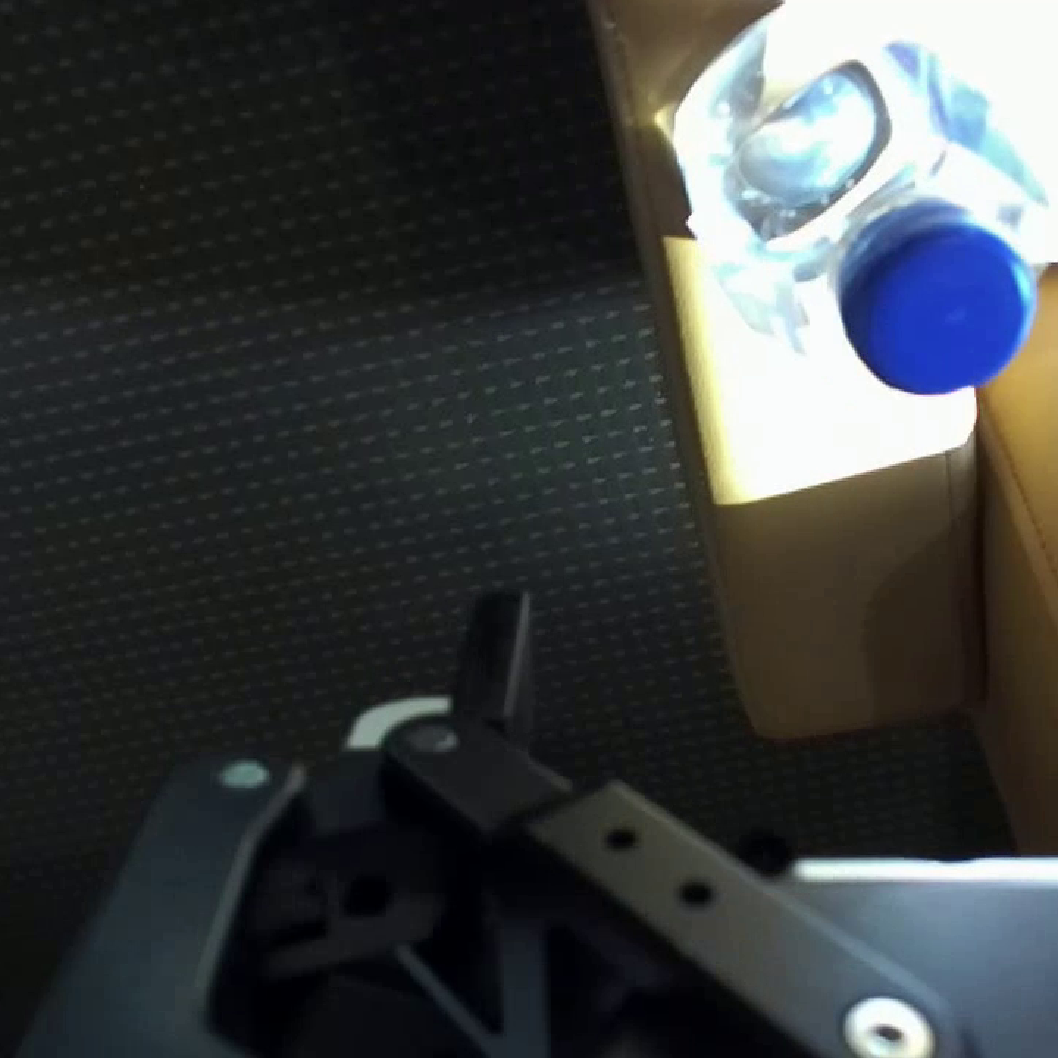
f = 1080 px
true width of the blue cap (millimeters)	28
